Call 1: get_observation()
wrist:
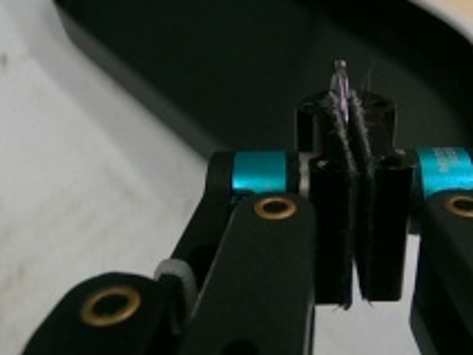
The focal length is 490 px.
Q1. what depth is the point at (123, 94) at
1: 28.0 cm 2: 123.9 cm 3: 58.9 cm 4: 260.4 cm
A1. 1

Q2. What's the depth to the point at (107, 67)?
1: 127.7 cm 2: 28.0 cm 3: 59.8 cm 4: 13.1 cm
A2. 2

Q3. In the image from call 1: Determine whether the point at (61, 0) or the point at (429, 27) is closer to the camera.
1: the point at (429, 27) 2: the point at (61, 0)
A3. 1

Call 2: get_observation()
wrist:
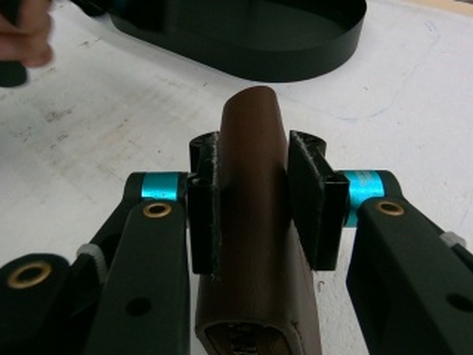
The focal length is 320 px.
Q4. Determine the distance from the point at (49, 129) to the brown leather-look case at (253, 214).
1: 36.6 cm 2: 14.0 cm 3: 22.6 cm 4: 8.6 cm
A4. 3

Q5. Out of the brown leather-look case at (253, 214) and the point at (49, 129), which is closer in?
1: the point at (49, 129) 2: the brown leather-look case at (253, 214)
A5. 2

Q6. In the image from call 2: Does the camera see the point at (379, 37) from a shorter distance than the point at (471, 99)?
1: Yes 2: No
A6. 2

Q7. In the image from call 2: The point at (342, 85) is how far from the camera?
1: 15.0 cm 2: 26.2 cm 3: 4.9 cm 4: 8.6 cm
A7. 2

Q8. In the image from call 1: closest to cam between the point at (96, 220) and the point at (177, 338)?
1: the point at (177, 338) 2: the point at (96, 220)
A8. 1

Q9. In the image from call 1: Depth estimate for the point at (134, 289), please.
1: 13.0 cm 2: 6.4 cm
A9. 2

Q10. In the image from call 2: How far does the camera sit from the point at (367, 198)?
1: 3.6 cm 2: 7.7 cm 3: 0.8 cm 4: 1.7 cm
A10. 2

